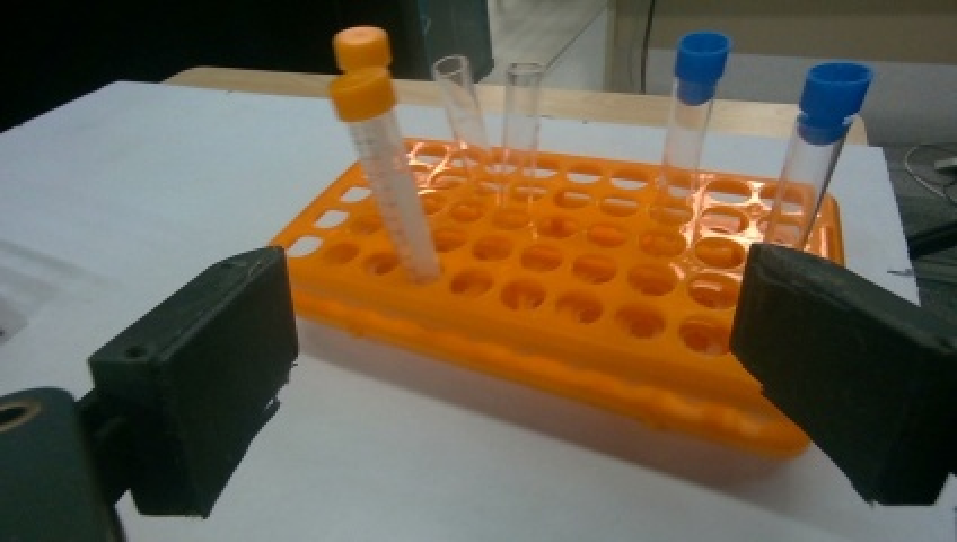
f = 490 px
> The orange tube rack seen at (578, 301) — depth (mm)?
The camera is 189 millimeters from the orange tube rack seen at (578, 301).
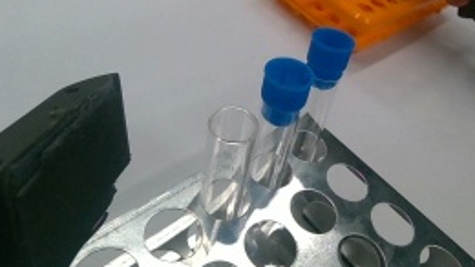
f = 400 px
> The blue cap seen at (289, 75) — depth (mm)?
The camera is 129 millimeters from the blue cap seen at (289, 75).
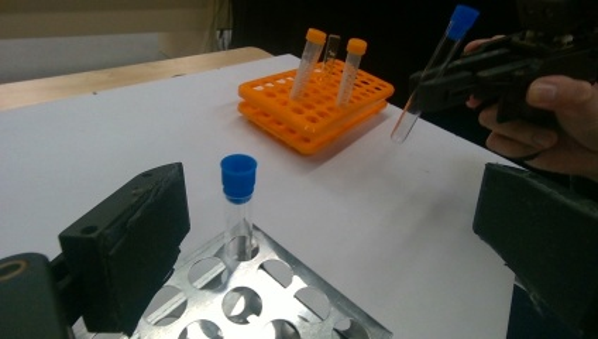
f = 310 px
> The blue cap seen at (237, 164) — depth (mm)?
The camera is 142 millimeters from the blue cap seen at (237, 164).
